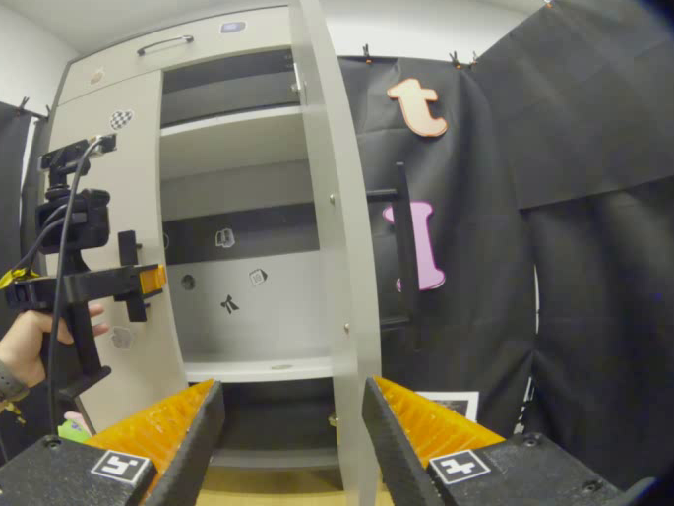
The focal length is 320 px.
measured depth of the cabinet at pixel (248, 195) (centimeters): 68.5
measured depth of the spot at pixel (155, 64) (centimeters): 40.3
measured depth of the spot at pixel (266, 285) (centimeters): 70.7
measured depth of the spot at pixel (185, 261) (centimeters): 69.1
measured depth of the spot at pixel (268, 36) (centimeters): 42.1
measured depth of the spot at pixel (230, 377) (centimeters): 44.8
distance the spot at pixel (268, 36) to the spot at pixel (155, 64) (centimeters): 21.0
